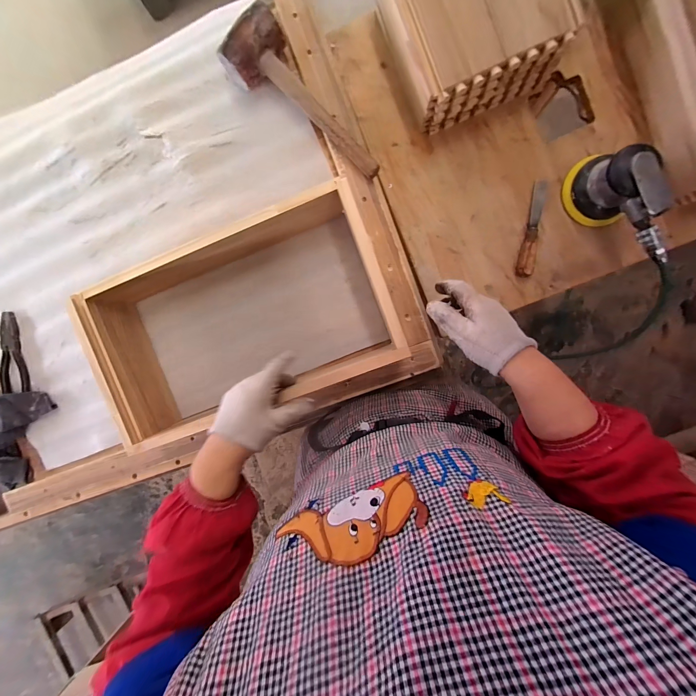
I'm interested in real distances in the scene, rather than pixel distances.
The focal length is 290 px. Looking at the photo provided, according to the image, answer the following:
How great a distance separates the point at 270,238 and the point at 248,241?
0.110 ft

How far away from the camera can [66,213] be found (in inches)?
20.75

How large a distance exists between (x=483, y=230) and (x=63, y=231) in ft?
2.506

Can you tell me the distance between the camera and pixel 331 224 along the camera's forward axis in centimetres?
47.6

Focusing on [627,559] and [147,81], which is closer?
[627,559]

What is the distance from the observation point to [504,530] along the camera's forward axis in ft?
0.641

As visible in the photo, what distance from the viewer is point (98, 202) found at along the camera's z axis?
0.524m

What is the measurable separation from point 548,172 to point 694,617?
0.600 meters

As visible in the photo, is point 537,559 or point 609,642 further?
point 537,559

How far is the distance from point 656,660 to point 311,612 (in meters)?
0.175

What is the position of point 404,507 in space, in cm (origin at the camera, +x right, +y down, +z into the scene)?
(4.3, 12.4, 22.7)

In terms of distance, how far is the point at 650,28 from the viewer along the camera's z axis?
44.1cm

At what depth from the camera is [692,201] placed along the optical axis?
47.5cm

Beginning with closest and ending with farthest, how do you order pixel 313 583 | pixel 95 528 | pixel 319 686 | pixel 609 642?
1. pixel 609 642
2. pixel 319 686
3. pixel 313 583
4. pixel 95 528

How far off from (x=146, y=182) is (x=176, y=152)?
77mm

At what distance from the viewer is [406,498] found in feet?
0.764

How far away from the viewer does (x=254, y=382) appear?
14.52 inches

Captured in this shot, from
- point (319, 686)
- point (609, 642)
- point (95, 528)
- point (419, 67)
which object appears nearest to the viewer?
point (609, 642)

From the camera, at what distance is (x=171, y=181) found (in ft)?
1.680

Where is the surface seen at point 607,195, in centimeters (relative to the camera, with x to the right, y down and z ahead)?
(41.7, -24.6, 47.1)

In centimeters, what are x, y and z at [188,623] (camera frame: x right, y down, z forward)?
(-15.5, 26.8, 28.5)

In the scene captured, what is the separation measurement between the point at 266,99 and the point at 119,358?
486 mm
